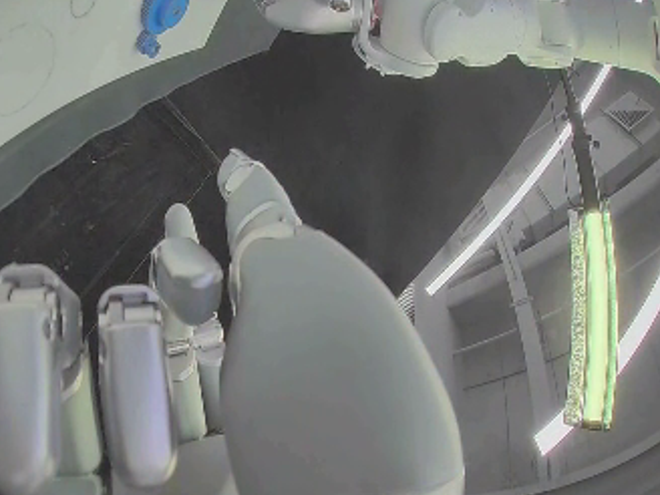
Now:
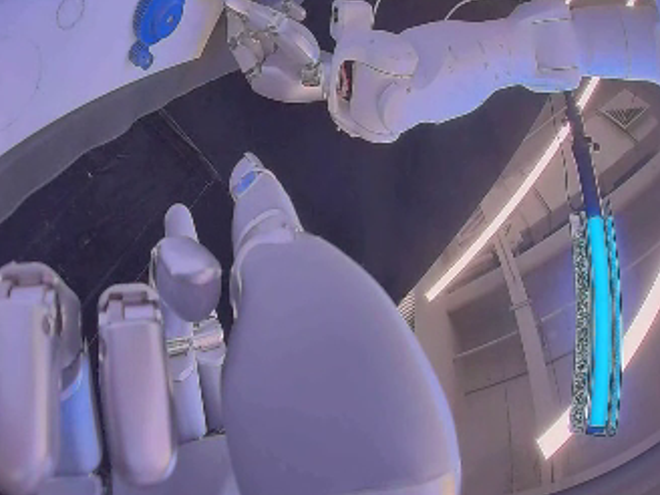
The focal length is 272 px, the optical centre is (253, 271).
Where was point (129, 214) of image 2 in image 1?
[133, 201]
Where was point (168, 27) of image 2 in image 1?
[174, 17]
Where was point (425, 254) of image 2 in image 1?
[426, 247]
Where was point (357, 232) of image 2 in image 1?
[358, 223]
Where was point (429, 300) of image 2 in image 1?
[430, 295]
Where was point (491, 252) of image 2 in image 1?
[493, 248]
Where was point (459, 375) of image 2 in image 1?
[459, 370]
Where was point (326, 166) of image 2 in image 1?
[328, 156]
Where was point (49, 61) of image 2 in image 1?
[62, 48]
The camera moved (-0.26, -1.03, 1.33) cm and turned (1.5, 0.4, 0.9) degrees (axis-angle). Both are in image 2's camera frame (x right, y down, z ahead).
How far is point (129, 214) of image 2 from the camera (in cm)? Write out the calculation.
In image 1: (133, 201)
Lens distortion: too large to triangulate
Estimated depth ≈ 90.0 cm
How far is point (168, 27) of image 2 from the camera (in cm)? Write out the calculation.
In image 1: (174, 17)
Lens distortion: too large to triangulate
Estimated depth ≈ 22.6 cm
